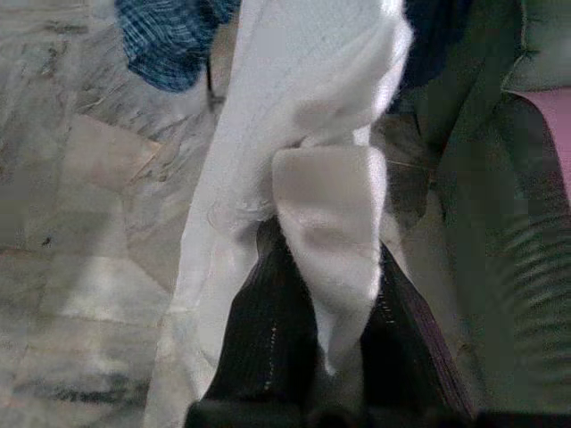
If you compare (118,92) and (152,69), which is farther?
(118,92)

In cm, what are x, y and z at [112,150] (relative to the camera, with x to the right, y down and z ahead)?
(-49.1, -16.7, 102.0)

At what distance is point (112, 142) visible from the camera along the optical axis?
1.036 m

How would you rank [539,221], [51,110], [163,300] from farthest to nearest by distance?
1. [51,110]
2. [163,300]
3. [539,221]

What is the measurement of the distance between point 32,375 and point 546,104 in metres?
1.027

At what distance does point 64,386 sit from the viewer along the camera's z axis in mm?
698

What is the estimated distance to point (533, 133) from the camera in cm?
54.5

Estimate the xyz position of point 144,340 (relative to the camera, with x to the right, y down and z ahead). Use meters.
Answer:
(-0.295, 0.275, 0.753)

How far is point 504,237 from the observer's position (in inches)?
23.21

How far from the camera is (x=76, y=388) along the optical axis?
27.42 inches

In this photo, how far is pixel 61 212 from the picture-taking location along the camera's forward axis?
35.40 inches

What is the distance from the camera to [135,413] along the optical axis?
2.228 feet

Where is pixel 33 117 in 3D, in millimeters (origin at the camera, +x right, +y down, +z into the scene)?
(-752, -274, 1070)

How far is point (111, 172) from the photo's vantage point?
975mm

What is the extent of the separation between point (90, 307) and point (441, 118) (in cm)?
96.7

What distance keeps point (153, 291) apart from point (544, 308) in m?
0.730

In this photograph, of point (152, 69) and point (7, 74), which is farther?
point (7, 74)

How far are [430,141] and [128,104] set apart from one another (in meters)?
0.929

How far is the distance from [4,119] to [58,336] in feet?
2.303

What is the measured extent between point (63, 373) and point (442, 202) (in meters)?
0.935

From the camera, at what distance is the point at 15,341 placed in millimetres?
741

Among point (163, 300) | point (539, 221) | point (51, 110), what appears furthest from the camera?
point (51, 110)

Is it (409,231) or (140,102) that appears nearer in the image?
(409,231)
